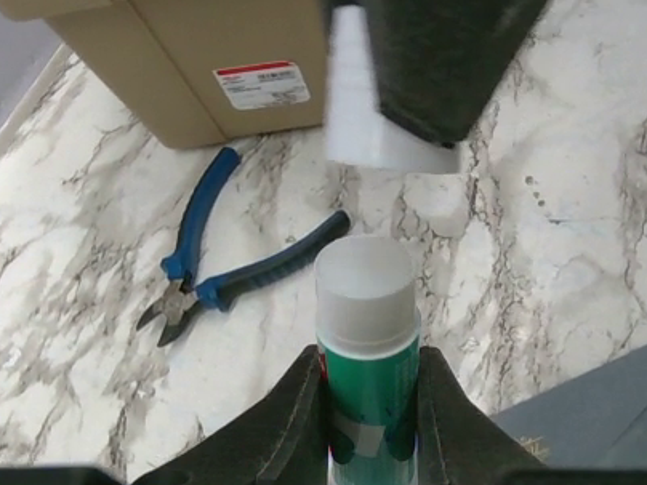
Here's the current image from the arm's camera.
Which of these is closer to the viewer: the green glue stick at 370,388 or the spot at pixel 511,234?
The green glue stick at 370,388.

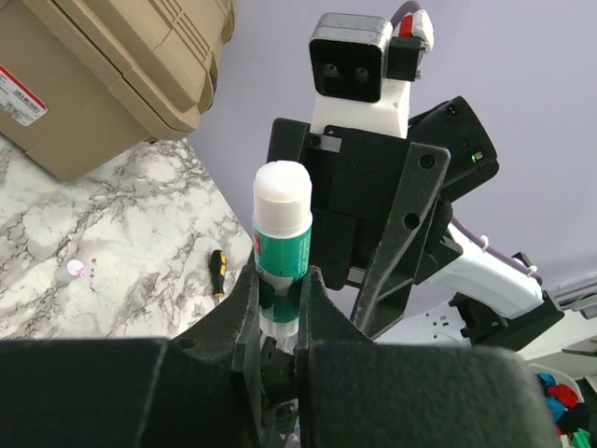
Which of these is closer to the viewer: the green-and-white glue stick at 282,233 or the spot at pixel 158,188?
The green-and-white glue stick at 282,233.

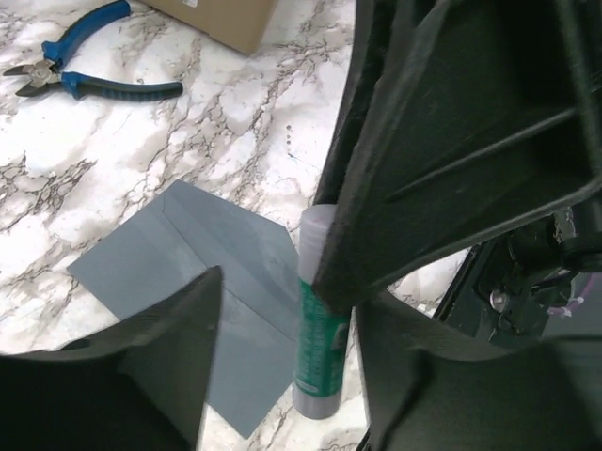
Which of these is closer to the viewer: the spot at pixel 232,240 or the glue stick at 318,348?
The glue stick at 318,348.

